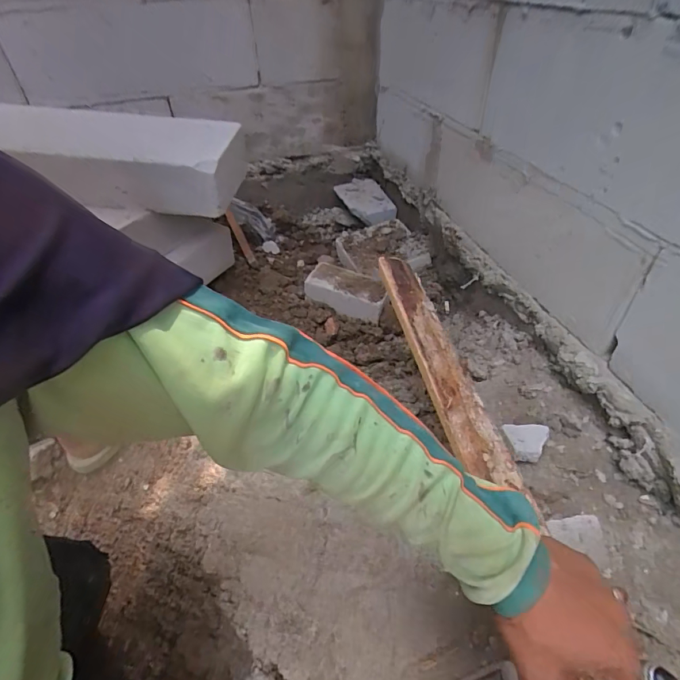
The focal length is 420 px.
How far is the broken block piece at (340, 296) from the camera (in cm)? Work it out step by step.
Endpoints: (305, 279), (384, 306)
True span ≈ 20.6 cm
Apparent span = √((384 - 305)² + (306 - 279)²) = 83 px
Depth = focal length · true span / apparent span = 420 · 20.6 / 83 = 104.2 cm
